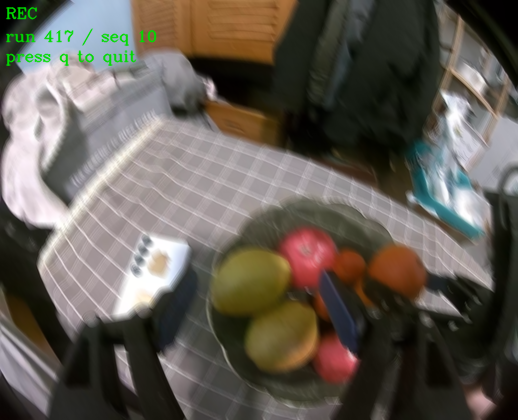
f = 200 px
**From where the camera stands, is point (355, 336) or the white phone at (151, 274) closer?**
point (355, 336)

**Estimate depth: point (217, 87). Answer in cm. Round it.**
75

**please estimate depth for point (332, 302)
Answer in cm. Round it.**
9

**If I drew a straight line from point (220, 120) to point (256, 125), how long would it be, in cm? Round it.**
17

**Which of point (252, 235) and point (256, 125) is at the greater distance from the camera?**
point (256, 125)

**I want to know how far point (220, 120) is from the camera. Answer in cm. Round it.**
75

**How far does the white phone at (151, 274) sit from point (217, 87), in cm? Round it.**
86

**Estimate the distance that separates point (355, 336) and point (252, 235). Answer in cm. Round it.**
18

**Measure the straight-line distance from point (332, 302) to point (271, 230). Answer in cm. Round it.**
18

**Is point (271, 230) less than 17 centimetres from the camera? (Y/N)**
N

